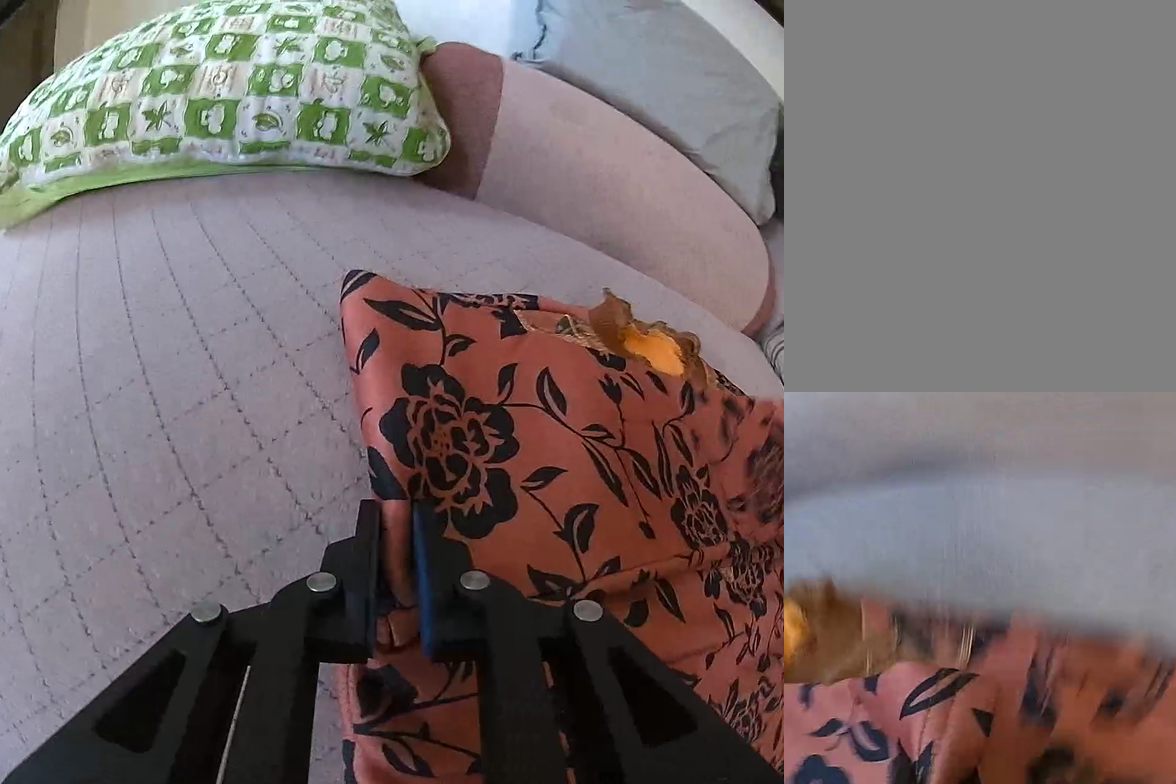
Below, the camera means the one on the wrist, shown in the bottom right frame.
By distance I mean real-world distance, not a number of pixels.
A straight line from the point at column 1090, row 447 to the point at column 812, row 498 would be 28.1 centimeters long.
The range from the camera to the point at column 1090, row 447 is 35.4 centimeters.
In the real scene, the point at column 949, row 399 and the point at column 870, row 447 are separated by 9.1 centimeters, point to point.
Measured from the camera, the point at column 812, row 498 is 35.2 centimeters away.
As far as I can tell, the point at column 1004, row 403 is 33.8 centimeters from the camera.
